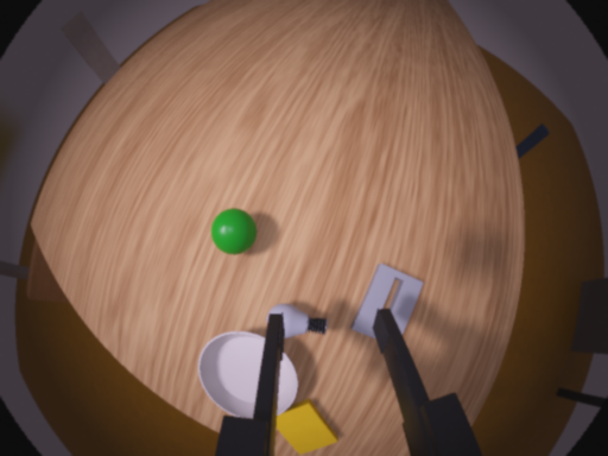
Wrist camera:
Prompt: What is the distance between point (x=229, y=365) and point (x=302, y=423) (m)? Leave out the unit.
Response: 0.093

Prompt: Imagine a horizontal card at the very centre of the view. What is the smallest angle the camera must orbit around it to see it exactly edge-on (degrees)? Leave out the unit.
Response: 75

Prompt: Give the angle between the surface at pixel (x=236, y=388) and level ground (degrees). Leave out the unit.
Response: 1

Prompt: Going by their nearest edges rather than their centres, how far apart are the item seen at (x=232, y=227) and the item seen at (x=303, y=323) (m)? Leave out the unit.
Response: 0.054

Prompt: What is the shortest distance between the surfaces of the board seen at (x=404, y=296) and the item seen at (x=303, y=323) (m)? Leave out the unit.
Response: 0.023

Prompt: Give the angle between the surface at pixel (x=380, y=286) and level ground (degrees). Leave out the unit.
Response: 1

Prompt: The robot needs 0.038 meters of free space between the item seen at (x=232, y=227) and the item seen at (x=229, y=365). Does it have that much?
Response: Yes

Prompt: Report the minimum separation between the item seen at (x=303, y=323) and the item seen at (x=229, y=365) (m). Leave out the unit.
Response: 0.006

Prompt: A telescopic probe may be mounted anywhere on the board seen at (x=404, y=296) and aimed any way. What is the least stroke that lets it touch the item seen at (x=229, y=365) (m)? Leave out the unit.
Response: 0.060

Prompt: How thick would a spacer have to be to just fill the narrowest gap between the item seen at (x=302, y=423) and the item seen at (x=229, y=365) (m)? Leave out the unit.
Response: 0.010

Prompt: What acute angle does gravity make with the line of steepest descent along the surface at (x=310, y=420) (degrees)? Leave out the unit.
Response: 90

